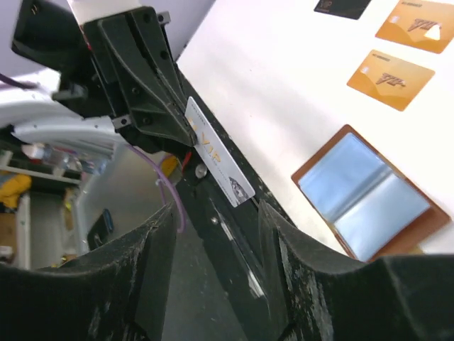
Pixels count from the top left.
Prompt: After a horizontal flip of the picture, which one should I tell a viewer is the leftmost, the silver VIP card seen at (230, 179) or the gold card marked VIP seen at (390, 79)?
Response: The gold card marked VIP

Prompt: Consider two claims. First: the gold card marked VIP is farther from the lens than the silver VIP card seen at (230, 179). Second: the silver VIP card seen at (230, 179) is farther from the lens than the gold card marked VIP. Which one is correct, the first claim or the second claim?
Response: The first claim

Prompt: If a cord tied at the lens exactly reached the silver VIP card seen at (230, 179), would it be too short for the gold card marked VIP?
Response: Yes

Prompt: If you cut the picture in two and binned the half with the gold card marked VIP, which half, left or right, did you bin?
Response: Right

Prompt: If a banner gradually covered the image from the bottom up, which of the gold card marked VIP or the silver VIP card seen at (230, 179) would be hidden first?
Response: The silver VIP card

